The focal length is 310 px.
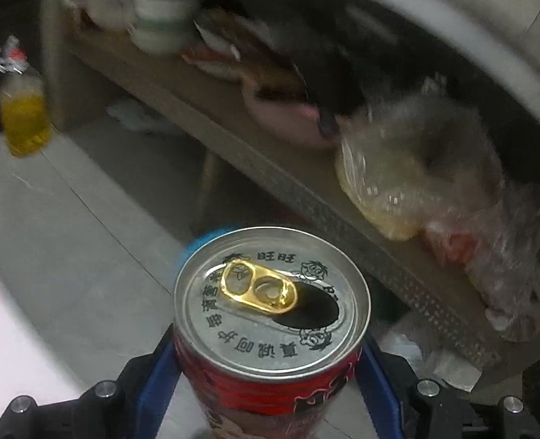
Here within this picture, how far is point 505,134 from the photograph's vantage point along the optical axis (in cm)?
56.6

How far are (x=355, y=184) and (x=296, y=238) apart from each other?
22.4 centimetres

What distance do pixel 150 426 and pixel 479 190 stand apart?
0.439m

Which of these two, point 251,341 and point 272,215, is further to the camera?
point 272,215

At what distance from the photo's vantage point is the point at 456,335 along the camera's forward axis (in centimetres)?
43.4

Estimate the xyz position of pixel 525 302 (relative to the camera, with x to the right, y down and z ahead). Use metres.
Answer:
(0.432, 0.126, 0.379)

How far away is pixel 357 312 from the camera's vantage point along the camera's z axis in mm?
90

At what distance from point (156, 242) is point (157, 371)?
714 mm

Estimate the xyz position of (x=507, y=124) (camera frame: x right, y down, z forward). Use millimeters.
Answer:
(557, -241, 552)

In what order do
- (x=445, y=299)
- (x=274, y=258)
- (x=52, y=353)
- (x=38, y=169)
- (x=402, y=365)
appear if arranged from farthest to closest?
(x=38, y=169) → (x=52, y=353) → (x=445, y=299) → (x=274, y=258) → (x=402, y=365)

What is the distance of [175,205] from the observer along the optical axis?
84.2 cm

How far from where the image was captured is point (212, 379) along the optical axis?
7.9 centimetres

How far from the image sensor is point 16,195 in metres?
0.682

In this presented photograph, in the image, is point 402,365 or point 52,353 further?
point 52,353

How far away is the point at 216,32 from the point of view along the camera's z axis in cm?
46.9

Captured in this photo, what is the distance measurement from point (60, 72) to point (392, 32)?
2.979 ft

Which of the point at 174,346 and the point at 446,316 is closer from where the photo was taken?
the point at 174,346

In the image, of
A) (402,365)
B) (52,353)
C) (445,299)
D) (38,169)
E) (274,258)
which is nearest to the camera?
(402,365)

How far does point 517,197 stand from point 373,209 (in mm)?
275

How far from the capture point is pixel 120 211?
0.773 m

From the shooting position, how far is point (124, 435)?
0.056m

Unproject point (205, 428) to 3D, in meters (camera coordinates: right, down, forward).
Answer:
(-0.131, 0.415, 0.513)

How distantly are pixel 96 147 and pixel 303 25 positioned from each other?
0.723 meters
